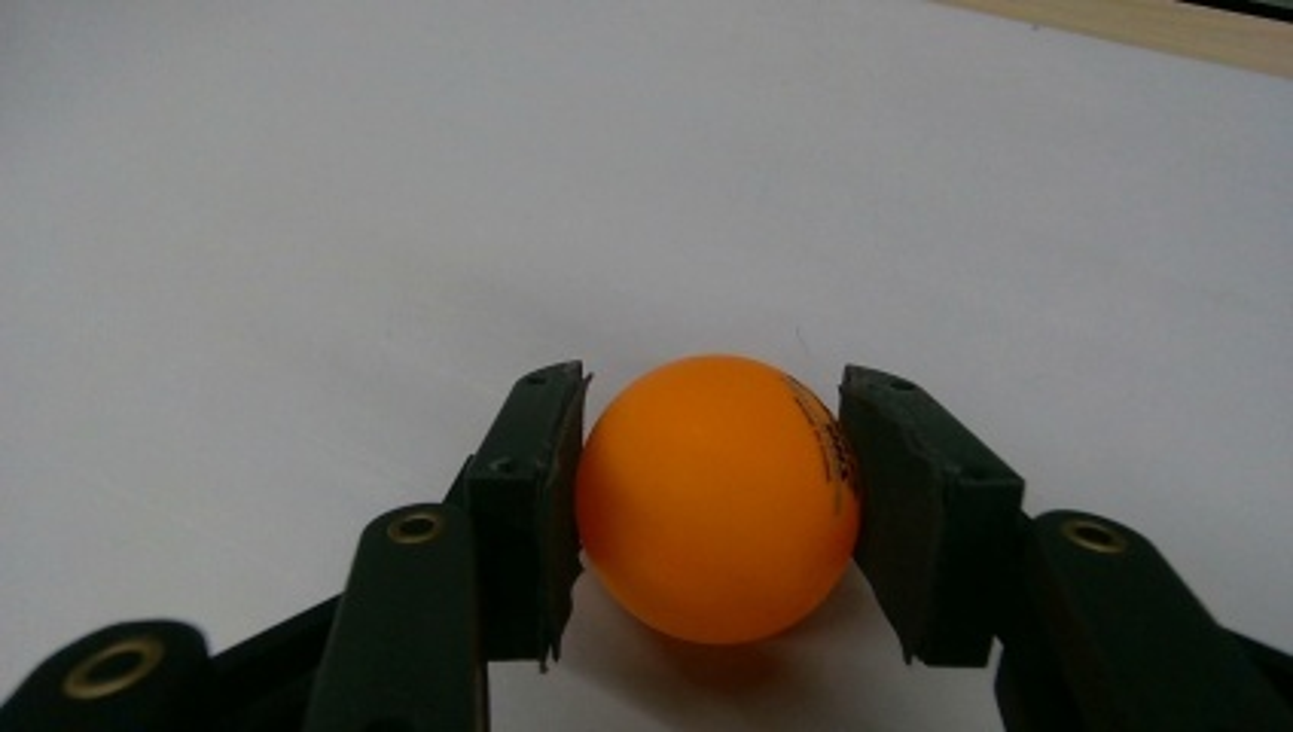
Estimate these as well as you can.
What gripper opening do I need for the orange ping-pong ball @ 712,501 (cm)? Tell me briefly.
Just about 3.2 cm.

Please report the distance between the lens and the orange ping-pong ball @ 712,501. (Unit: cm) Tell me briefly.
It's 7.1 cm away.

